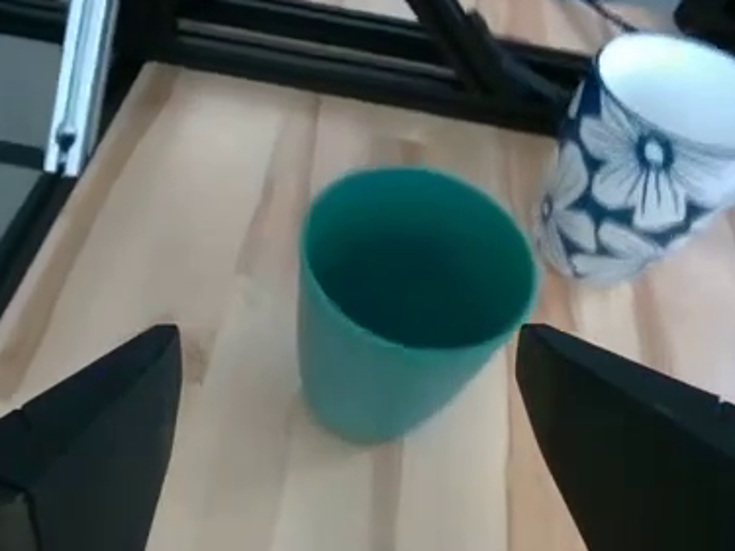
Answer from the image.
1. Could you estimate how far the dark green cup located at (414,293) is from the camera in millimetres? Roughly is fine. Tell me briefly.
The dark green cup located at (414,293) sits about 262 millimeters away.
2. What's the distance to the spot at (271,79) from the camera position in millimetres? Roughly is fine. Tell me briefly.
I'd estimate 402 millimeters.
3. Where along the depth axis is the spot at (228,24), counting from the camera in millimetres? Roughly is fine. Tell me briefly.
The depth is 415 millimeters.
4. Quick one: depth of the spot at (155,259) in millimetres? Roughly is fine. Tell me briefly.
About 308 millimeters.
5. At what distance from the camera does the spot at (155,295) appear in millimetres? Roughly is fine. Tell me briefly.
297 millimeters.
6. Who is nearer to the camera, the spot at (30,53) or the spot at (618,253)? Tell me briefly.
Looks like the spot at (618,253).
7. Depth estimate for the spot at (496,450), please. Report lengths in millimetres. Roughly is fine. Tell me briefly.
283 millimeters or so.
